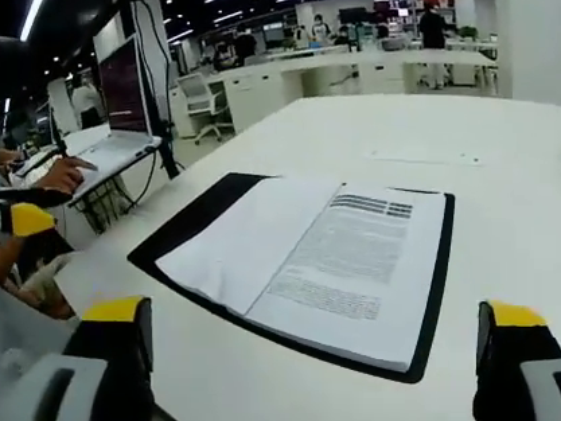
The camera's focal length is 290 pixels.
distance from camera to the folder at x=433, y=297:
0.265 m
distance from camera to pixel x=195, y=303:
0.347 m
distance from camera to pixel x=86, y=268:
0.458 m
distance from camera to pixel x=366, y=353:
0.232 m
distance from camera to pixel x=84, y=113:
3.657 m
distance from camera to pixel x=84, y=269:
0.457 m
